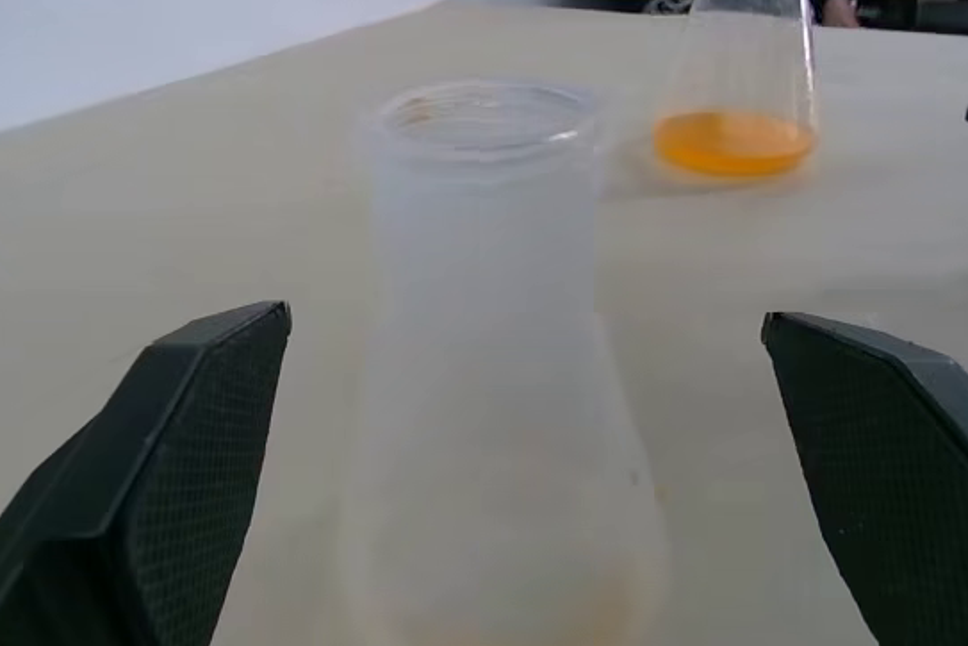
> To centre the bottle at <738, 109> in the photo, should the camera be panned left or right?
right
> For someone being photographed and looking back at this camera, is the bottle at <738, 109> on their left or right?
left
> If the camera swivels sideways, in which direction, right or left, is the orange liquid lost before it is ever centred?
left
